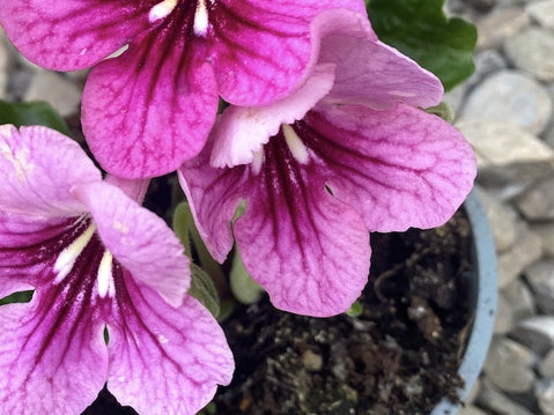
| camera range to point (137, 52) | 0.162m. |
| the gray pebble seen at (510, 101) z-depth | 0.327m. |
| point (340, 229) depth (from camera) | 0.166m. |
| camera-to-point (536, 305) distance | 0.301m. |
| distance camera to point (348, 231) | 0.165m. |
| point (536, 305) to the gray pebble seen at (510, 101) straight line | 0.052m. |
| true distance point (340, 229) to point (348, 231) | 0.001m. |
